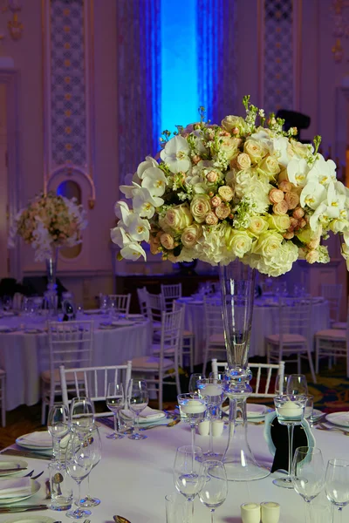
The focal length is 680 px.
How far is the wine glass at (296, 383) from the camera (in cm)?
238.3
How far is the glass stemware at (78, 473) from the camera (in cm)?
187.0
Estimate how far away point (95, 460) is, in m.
1.903
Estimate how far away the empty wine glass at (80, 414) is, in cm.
229.1
